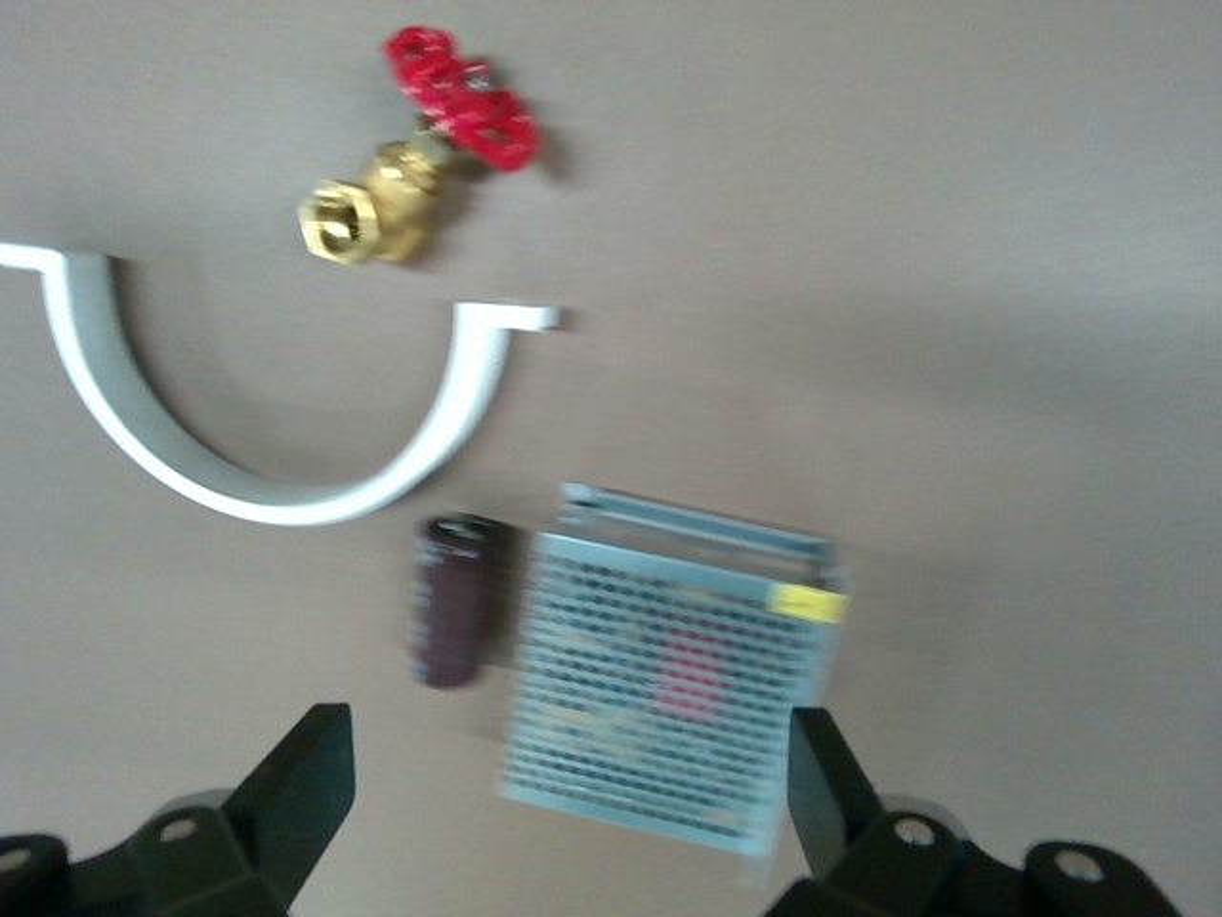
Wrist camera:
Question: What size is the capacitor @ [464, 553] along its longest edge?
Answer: 6.6 cm.

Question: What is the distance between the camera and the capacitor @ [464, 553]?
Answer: 26.8 cm.

